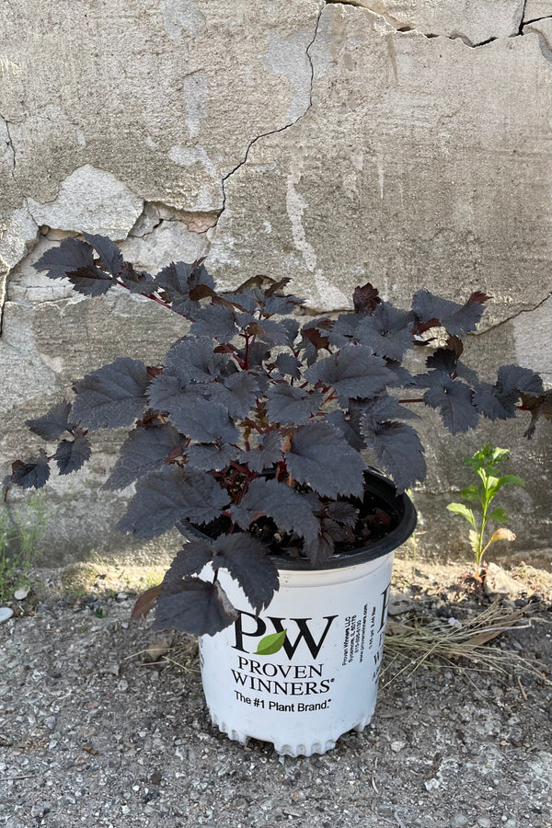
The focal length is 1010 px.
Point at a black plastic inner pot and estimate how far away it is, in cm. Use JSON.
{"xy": [358, 554], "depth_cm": 67.2}
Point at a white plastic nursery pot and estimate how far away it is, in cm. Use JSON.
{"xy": [307, 645], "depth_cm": 69.6}
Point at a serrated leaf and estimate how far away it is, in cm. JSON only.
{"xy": [172, 501], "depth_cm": 58.5}
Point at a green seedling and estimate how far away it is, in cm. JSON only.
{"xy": [485, 500], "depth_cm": 87.7}
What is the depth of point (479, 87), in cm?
84.5
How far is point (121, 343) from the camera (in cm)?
89.1
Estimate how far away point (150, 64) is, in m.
0.828
